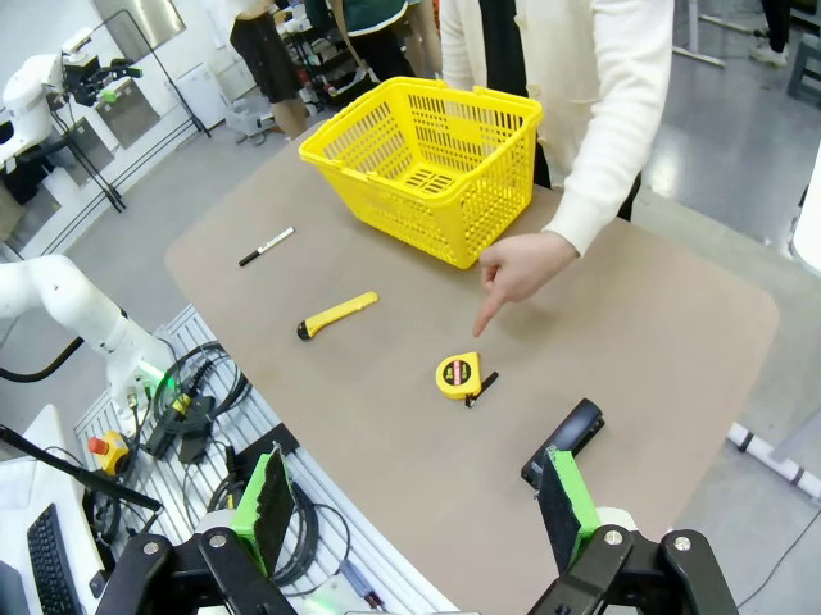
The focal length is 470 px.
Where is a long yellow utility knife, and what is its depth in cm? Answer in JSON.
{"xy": [309, 327], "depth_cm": 74.6}
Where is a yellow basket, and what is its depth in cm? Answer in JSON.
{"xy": [429, 160], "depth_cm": 90.4}
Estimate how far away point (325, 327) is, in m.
0.755
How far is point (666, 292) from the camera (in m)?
0.601
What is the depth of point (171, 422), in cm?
88.9
